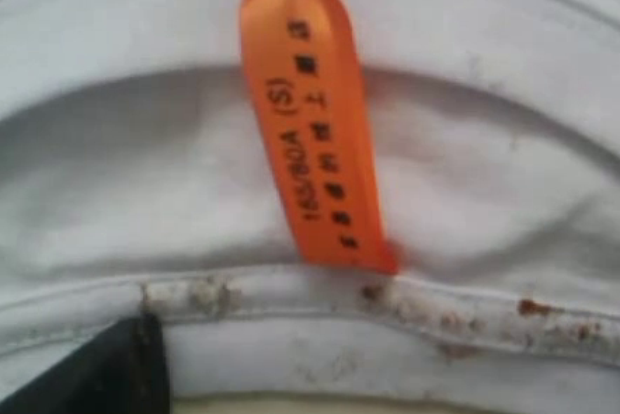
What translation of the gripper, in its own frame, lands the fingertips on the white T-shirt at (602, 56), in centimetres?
right by 3; up by 5; forward by 1
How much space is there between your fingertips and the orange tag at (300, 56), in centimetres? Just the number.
6
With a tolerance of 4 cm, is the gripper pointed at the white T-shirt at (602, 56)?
no
